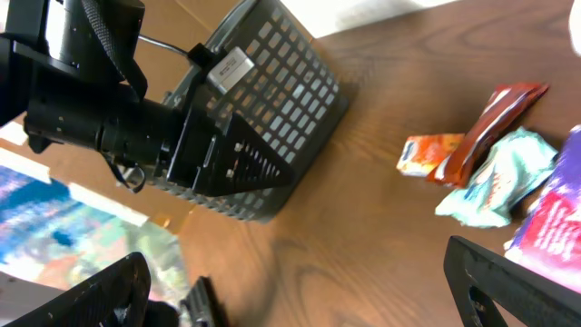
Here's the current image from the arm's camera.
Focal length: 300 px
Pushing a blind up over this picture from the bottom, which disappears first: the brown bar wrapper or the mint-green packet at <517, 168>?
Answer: the mint-green packet
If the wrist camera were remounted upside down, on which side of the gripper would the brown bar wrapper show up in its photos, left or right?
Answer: left
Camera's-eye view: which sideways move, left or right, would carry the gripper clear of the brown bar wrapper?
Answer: left
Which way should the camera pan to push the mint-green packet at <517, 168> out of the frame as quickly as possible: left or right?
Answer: left
